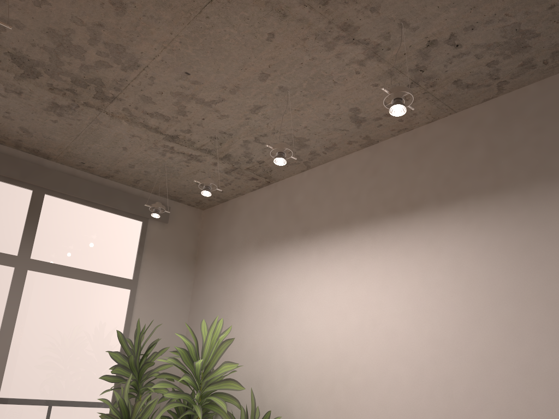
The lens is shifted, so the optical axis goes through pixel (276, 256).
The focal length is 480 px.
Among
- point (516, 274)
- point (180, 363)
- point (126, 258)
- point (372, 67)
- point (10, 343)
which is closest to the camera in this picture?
point (516, 274)

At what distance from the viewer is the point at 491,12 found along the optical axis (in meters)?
2.14

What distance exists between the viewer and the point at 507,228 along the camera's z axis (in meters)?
2.52

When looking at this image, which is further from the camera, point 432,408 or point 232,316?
point 232,316

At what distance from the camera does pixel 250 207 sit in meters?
4.52

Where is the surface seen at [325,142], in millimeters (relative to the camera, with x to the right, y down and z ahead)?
(357, -821, 3464)

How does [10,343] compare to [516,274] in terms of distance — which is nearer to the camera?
[516,274]

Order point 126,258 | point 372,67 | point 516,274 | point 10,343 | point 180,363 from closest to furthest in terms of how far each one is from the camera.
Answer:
point 516,274 → point 372,67 → point 180,363 → point 10,343 → point 126,258

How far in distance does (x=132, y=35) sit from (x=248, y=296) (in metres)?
2.32

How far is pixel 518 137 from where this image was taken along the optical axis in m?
2.59

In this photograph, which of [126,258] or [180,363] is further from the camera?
[126,258]

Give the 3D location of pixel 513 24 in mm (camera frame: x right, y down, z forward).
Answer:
(1084, -1057, 2194)

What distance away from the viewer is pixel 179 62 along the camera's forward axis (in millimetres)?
2722

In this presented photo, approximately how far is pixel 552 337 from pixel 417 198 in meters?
1.15

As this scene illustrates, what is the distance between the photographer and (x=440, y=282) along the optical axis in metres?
2.76

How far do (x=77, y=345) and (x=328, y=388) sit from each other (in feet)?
7.69

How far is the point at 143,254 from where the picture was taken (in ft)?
15.6

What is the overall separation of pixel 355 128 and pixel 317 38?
2.99 ft

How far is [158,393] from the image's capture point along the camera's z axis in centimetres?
432

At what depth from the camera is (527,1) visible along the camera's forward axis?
2060 mm

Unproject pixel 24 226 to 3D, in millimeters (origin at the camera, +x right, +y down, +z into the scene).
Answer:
(-2142, -257, 4109)

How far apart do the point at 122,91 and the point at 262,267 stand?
1.80 meters

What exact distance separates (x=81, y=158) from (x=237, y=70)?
2.09m
